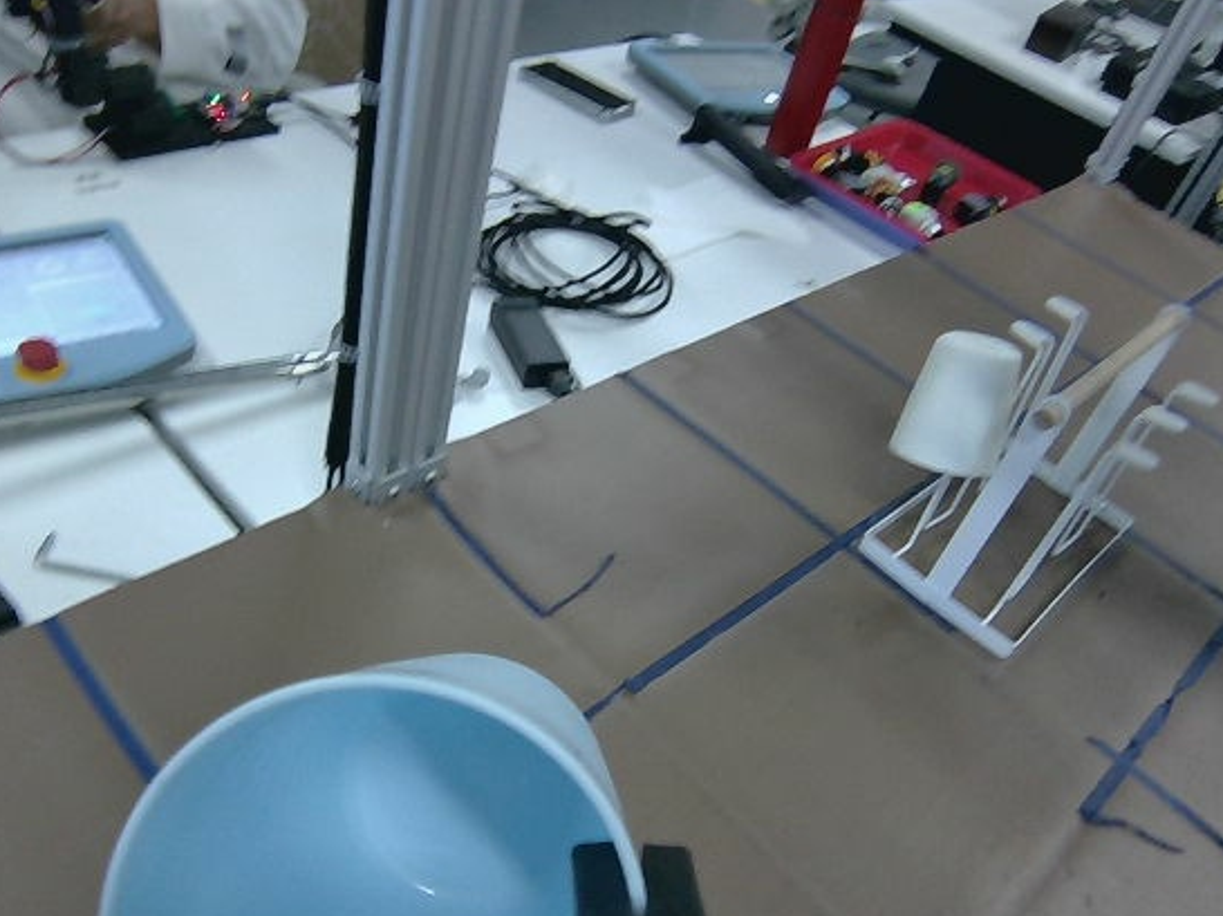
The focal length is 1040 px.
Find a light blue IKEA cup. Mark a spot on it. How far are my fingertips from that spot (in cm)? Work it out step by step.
Where the fingertips would meet: at (646, 909), depth ~ 16.0 cm
Light blue IKEA cup: at (359, 840), depth ~ 20.4 cm
Ahead = object depth - fingertip depth = 20.4 - 16.0 = 4.4 cm
Right of the fingertips ~ -5.3 cm
Down from the fingertips ~ 0.2 cm
Distance = sqrt(ahead**2 + right**2 + down**2) = sqrt(4.4**2 + (-5.3)**2 + 0.2**2) = 6.9 cm
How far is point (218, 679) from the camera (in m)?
0.585
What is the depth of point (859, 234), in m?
1.318
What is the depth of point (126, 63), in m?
1.096
